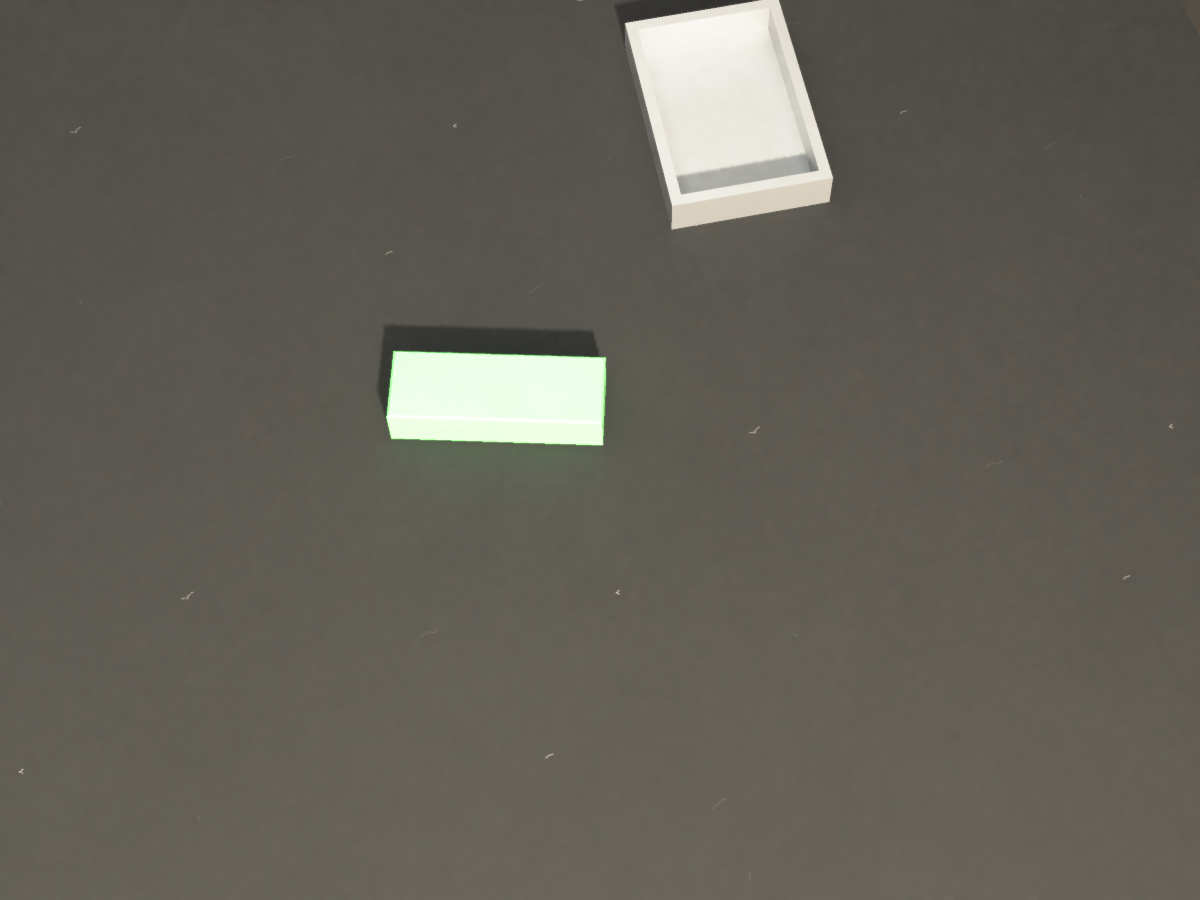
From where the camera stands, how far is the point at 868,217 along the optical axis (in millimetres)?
793

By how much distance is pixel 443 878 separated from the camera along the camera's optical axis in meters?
0.674

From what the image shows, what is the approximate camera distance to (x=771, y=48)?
0.829m

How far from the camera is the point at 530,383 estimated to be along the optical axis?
74.0cm

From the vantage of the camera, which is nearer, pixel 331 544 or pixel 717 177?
pixel 331 544

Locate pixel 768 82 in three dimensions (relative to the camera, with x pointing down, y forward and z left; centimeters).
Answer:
(-15.3, 82.1, -7.0)

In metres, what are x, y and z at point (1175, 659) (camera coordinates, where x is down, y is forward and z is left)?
(0.075, 0.705, -0.206)

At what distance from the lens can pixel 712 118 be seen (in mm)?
813

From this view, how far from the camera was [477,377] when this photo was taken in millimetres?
742

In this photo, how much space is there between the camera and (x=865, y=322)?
0.771 meters

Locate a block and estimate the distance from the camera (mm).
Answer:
[497, 397], 737 mm

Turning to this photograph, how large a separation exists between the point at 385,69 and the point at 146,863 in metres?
0.345

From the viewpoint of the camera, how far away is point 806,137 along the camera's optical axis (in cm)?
79.6

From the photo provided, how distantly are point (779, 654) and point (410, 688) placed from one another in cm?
13.3

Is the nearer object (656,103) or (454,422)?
(454,422)

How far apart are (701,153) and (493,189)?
0.283ft

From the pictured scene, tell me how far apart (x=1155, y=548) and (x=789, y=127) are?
22.7 cm

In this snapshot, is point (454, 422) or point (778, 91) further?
point (778, 91)
